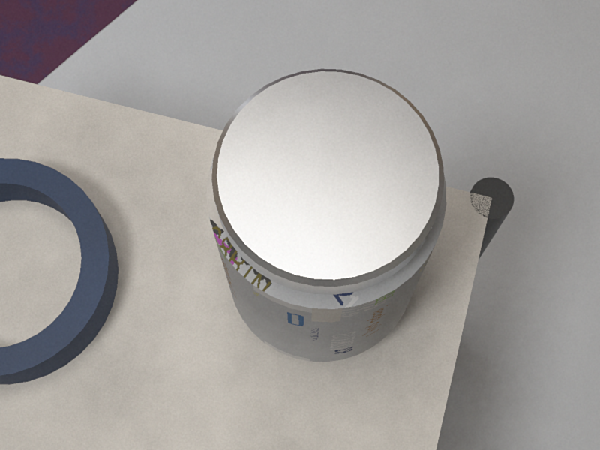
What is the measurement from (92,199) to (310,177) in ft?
0.571

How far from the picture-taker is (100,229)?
17.24 inches

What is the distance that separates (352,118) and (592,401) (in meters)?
0.456

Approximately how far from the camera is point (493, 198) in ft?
1.534

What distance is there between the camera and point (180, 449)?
43.2 cm

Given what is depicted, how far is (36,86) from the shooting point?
486 mm

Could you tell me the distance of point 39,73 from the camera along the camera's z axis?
158.6 cm

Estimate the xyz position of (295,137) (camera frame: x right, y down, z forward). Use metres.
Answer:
(-0.002, -0.030, 0.332)

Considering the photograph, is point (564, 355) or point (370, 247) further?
point (564, 355)

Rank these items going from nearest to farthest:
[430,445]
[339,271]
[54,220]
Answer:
[339,271] → [430,445] → [54,220]

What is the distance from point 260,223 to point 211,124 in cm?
46.6

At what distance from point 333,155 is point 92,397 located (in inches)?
7.18

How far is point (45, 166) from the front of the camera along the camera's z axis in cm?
44.7

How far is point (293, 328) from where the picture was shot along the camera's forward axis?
376mm

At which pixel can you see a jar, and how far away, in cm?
[325,210], 32.4 cm

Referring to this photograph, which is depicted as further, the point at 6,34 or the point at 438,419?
the point at 6,34

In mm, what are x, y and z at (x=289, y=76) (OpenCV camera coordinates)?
(-4, -52, 339)

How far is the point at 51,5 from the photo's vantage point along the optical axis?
5.325 ft
